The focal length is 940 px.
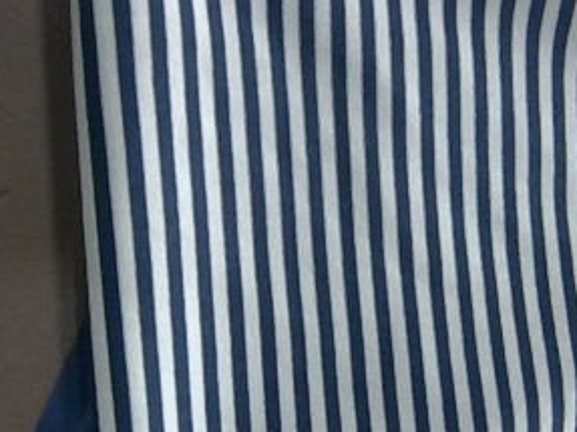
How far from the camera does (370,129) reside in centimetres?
18.4

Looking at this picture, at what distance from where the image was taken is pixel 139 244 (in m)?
0.17

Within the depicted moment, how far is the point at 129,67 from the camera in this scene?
16.5cm

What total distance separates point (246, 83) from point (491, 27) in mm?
53

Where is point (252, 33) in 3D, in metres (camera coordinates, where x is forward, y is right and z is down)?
(0.173, -0.007, -0.034)

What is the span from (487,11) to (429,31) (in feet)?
0.05

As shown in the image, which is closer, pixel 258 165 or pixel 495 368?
pixel 258 165

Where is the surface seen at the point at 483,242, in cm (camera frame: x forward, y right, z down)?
(19.7, 4.1, 0.5)

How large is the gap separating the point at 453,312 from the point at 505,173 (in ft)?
0.10

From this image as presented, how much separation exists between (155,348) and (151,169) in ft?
0.11

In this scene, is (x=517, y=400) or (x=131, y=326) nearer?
(x=131, y=326)

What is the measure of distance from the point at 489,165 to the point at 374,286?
0.04 m

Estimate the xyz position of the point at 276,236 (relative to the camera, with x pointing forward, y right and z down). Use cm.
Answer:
(18.1, -0.2, 0.4)

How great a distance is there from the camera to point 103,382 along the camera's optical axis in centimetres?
17.4

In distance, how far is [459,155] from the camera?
19.2 cm

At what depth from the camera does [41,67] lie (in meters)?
0.16

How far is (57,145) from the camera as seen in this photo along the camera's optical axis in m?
0.17

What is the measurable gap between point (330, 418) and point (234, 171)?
5.6cm

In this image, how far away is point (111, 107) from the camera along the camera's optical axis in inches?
6.52

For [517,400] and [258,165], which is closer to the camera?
[258,165]

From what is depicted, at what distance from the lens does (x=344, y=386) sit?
192mm
